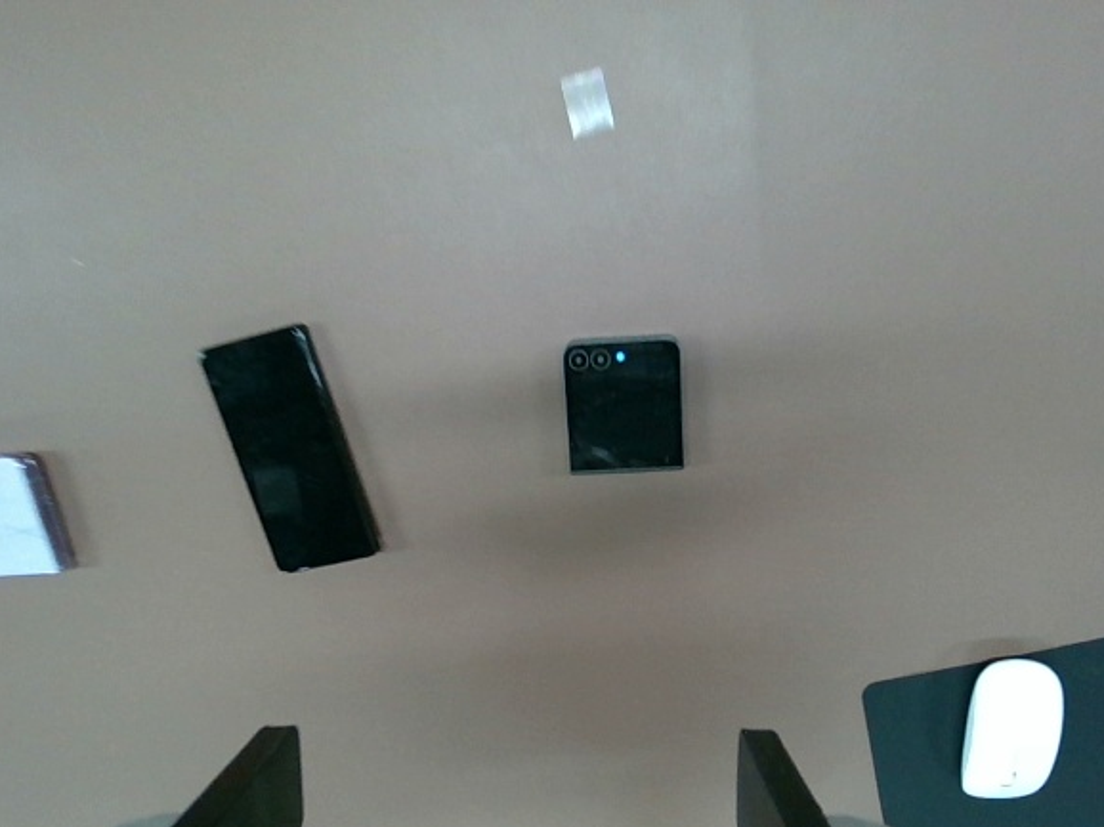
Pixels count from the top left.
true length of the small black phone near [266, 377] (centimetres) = 16
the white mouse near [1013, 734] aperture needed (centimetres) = 6
